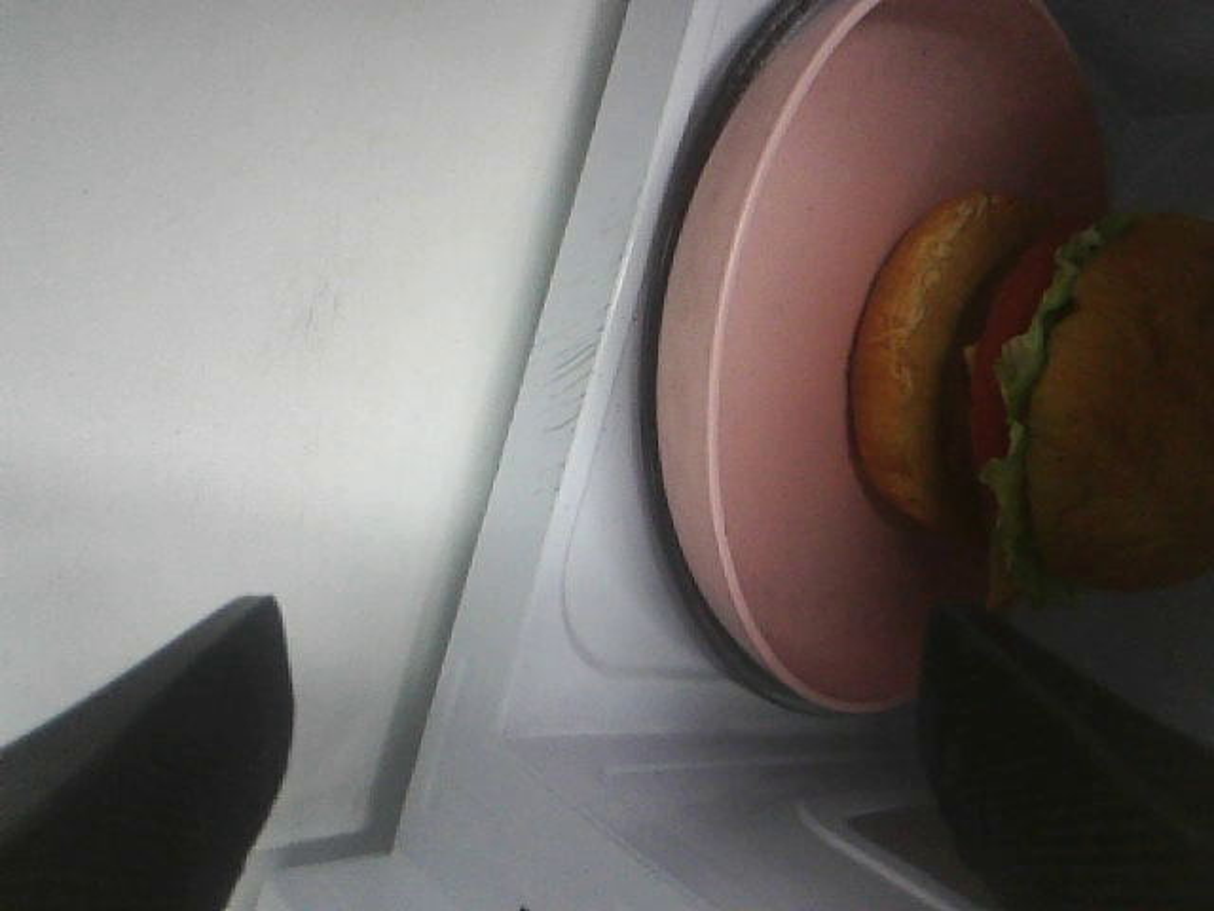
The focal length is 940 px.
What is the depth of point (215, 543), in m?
0.230
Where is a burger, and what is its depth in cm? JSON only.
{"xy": [1030, 378], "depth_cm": 24.8}
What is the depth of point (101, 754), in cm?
7.9
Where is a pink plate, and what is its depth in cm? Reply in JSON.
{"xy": [896, 105], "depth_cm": 26.9}
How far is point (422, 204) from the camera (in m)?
0.251
